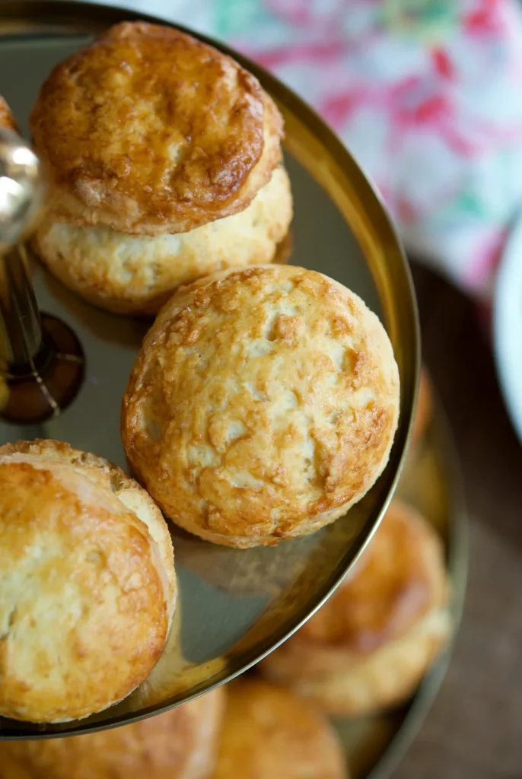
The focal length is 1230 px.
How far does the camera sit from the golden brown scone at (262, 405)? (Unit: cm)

27 cm.

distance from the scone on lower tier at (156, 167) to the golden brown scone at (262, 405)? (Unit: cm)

I get 6 cm.

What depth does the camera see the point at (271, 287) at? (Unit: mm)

It's about 276 mm away.

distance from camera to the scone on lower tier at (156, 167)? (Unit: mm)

274 mm, roughly.

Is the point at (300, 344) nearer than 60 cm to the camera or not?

Yes.

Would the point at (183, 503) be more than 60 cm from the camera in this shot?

No.

